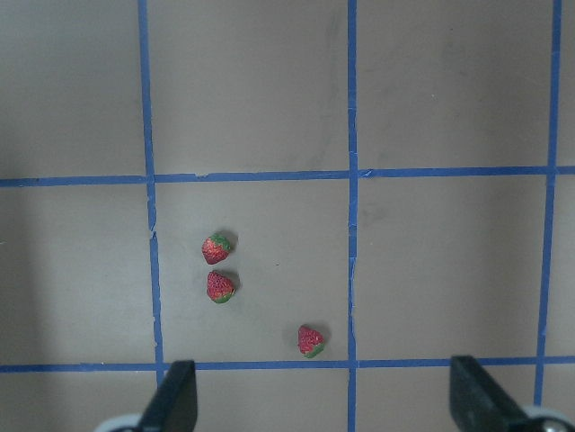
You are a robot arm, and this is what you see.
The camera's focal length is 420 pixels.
Q: What depth does the camera see the spot at (298,373) at? Report lengths in centimetres. Round it.
A: Approximately 53 cm.
Q: Say the depth of the spot at (367,48). Report lengths in centimetres. Round it.
A: Somewhere near 48 cm.
Q: Compute the depth of the spot at (561,258) in camera coordinates. Report lengths in centimetres. Round it.
A: Looks like 51 cm.
Q: Give me the depth of the spot at (304,199). Report lengths in centimetres. Round it.
A: I'd say 50 cm.
Q: Give me the range from the camera to the spot at (368,261). Report lengths in centimetres. Round it.
A: The depth is 51 cm.
